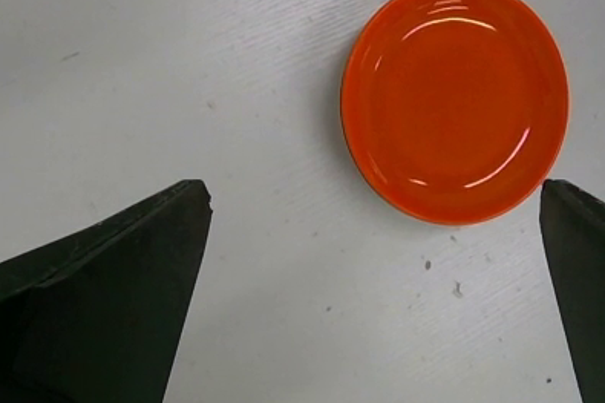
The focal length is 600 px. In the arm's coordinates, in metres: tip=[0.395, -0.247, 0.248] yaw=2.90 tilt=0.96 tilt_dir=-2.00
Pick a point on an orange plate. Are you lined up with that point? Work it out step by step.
Orange plate: at (455, 94)
Spot straight below the gripper: (286, 170)
Gap right in the image ≈ 0.105 m
Gap up in the image ≈ 0.047 m
Image right, in the arm's axes = (cos(yaw), sin(yaw)) = (cos(2.90), sin(2.90)) = (-0.971, 0.239)
Image up, in the arm's axes = (-sin(yaw), cos(yaw)) = (-0.239, -0.971)
Move = gap right * image right + gap up * image up = 0.105 * (-0.971, 0.239) + 0.047 * (-0.239, -0.971) = (-0.113, -0.021) m
Target = tip + move = (0.395, -0.247) + (-0.113, -0.021) = (0.282, -0.268) m
Distance to move = sqrt((-0.113)^2 + (-0.021)^2) = 0.115 m
Lined up (within 0.02 m)? 0.115 >= 0.02, so no
